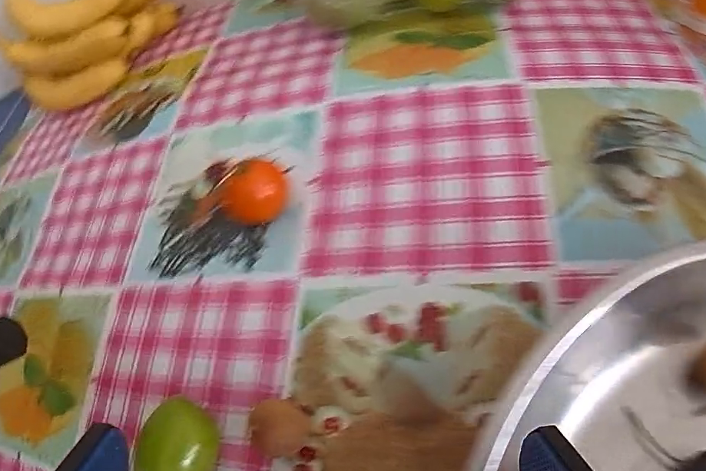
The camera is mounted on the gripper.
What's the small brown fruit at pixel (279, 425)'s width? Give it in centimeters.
2.5 centimeters

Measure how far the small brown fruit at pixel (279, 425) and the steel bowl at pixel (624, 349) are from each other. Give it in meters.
0.144 meters

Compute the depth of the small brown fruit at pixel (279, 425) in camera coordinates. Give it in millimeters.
184 millimeters

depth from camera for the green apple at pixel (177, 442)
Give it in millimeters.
182 millimeters

